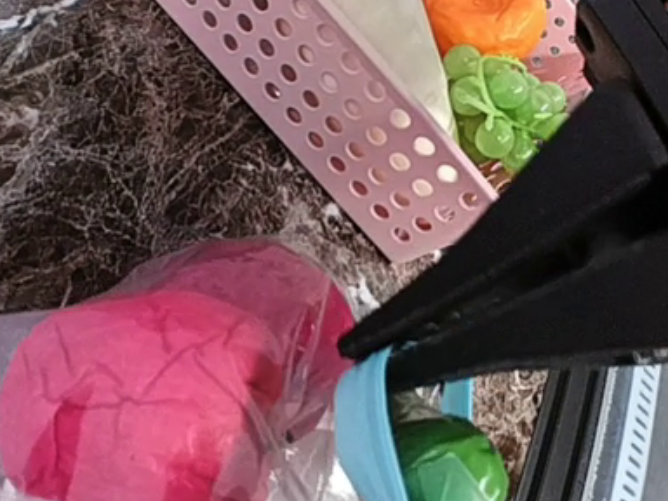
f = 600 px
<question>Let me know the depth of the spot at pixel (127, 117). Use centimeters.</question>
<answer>around 24.3 cm</answer>
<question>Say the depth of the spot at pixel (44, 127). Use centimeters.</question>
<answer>around 22.0 cm</answer>
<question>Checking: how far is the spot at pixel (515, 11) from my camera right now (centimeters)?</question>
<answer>around 31.6 cm</answer>
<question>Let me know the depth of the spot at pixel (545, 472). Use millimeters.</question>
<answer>around 312 mm</answer>
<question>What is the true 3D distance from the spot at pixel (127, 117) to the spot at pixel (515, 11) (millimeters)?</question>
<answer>around 222 mm</answer>
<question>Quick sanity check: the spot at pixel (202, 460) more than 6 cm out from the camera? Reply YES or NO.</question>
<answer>YES</answer>
